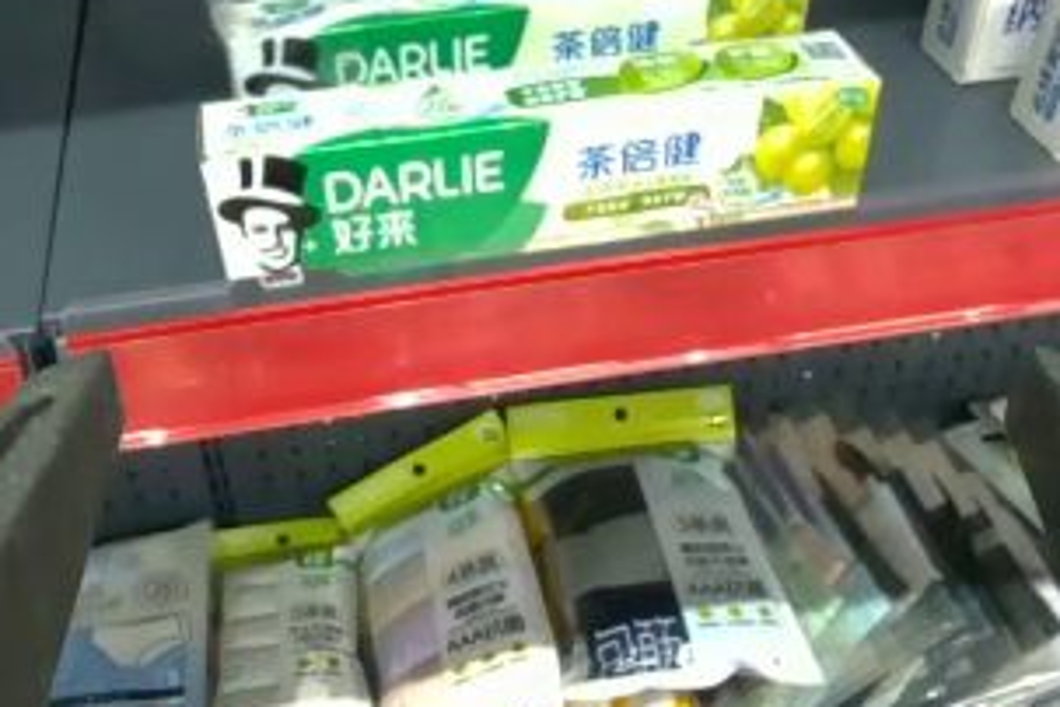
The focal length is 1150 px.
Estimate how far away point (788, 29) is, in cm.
45.0
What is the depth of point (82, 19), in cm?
55.5
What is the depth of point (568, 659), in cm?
78.2
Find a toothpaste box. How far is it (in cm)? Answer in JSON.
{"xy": [470, 166], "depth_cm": 37.9}
